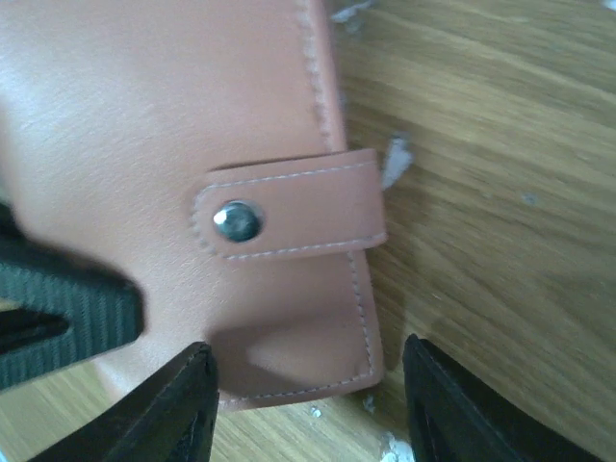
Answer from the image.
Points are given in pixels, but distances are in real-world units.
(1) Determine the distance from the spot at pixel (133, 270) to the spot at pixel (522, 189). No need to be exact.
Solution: 9 centimetres
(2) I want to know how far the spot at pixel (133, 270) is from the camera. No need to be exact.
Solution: Around 9 centimetres.
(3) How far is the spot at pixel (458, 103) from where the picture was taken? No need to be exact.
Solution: Maybe 9 centimetres.
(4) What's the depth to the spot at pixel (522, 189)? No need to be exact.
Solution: The depth is 9 centimetres.
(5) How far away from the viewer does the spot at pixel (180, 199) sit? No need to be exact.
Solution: It's 8 centimetres away.
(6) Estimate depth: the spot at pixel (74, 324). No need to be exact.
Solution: Depth: 9 centimetres.
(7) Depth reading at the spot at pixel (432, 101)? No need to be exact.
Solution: Estimated at 10 centimetres.
